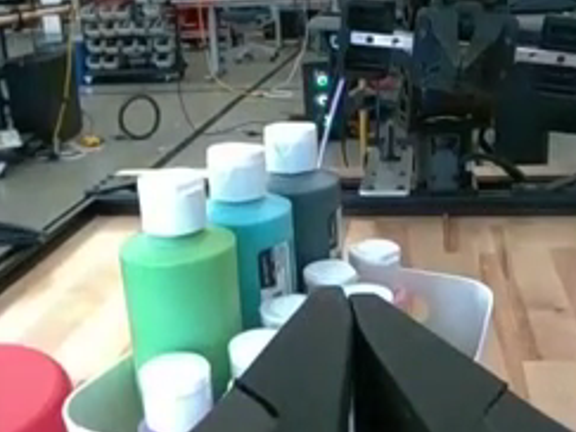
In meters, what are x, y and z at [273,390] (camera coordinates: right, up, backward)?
(-0.001, -0.017, -0.074)

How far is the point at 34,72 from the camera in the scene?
366.4 centimetres

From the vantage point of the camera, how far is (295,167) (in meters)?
0.381

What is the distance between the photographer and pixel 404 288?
0.423 metres

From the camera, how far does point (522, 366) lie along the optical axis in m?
0.402

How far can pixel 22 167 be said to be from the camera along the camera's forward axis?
10.771 feet

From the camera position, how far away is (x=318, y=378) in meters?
0.077

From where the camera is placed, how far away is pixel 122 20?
14.203 ft

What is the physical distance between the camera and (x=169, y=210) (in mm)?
307

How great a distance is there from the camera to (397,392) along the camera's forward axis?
78 millimetres

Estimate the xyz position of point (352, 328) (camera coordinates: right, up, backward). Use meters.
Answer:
(0.008, -0.013, -0.092)
